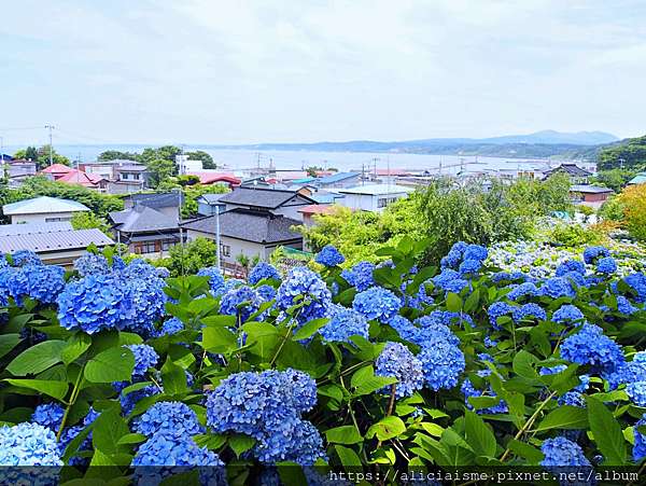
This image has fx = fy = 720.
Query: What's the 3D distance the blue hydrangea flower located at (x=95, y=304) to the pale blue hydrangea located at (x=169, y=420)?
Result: 0.3 m.
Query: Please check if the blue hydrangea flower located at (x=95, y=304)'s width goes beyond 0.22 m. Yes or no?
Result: No.
